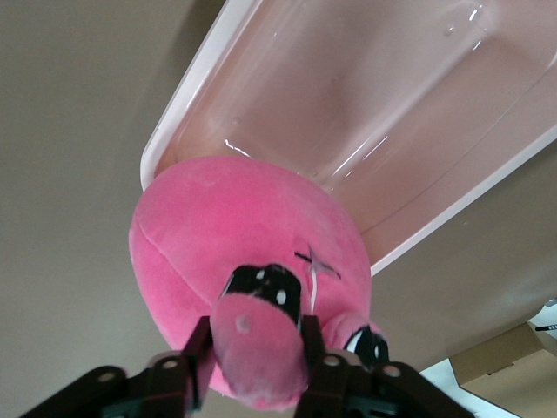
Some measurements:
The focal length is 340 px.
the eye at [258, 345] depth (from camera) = 13.1cm
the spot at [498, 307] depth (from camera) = 57.5cm
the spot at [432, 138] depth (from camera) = 34.6cm
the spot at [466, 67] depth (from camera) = 33.7cm
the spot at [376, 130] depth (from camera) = 39.0cm
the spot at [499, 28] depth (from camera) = 31.5cm
